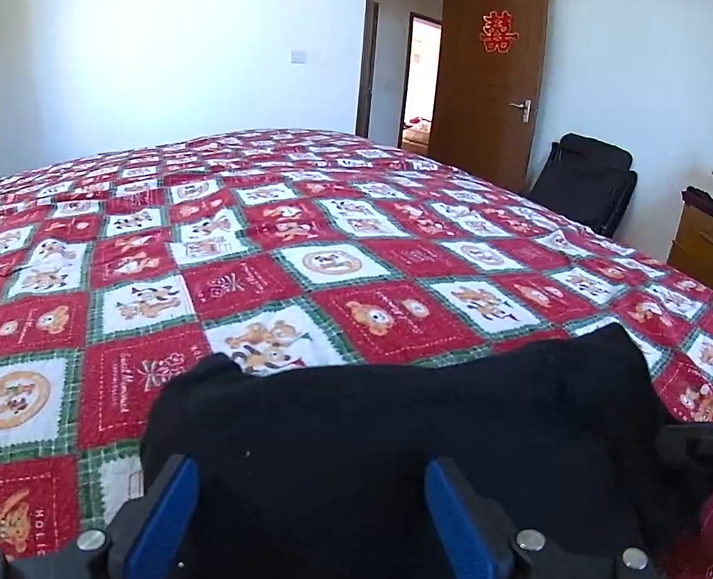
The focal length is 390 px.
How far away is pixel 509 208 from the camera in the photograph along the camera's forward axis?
27.80 inches

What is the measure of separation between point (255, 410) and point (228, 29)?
2.434 m

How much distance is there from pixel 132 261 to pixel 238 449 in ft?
0.987

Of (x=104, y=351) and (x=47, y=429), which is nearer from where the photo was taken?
(x=47, y=429)

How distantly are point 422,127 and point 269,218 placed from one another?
14.818ft

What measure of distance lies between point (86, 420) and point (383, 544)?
0.534ft

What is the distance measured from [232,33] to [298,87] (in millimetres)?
549

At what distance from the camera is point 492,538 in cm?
6.6

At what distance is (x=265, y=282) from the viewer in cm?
31.6

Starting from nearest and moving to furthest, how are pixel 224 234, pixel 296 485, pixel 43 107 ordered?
pixel 296 485, pixel 224 234, pixel 43 107

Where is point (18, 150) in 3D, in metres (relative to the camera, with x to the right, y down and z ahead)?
(-1.808, -0.907, 1.480)

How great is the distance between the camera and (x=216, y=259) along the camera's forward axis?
0.355 m

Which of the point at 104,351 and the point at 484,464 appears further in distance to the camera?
the point at 104,351

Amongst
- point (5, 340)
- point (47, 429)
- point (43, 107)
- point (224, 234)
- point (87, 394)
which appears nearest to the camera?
point (47, 429)

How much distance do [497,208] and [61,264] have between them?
68.1 centimetres

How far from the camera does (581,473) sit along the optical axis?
13.2cm

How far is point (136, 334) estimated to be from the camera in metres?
0.236

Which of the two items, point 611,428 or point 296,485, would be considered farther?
point 611,428

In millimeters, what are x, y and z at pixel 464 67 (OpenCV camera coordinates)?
(845, -1703, 2551)

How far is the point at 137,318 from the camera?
25.3 centimetres

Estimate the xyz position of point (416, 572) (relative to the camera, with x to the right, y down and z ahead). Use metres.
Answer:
(0.020, 0.081, 0.092)

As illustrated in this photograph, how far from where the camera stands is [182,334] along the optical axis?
242mm

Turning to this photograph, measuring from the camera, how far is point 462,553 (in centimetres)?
7.1
